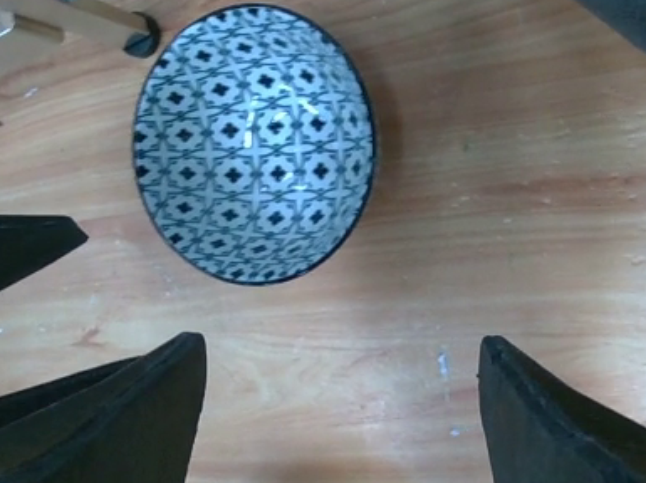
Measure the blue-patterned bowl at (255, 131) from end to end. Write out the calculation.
True size ≈ 11.3 cm
Opposite edges: (255, 5), (255, 284)
Size in the image = 284 - 5 = 279 px
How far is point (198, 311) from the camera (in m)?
0.36
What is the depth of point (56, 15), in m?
0.29
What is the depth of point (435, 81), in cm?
30.0
